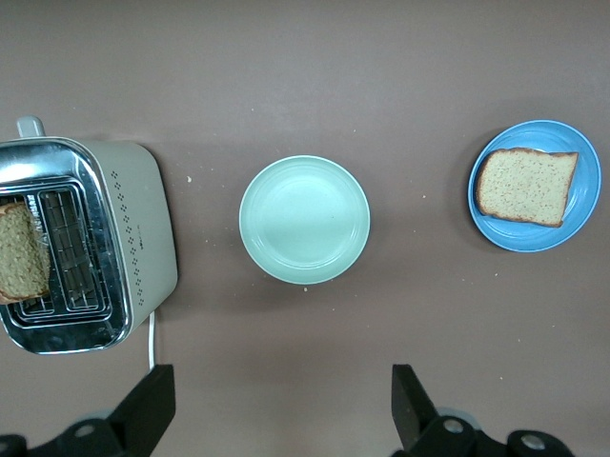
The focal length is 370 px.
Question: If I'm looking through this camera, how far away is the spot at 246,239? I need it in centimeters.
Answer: 57.5 cm.

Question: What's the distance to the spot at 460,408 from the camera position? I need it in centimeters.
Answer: 65.5 cm.

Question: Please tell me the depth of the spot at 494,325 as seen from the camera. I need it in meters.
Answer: 0.622 m.

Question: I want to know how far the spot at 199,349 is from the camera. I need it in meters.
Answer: 0.635 m.

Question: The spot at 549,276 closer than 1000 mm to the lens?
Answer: Yes.

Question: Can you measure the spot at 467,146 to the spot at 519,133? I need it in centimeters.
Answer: 7.6 cm.

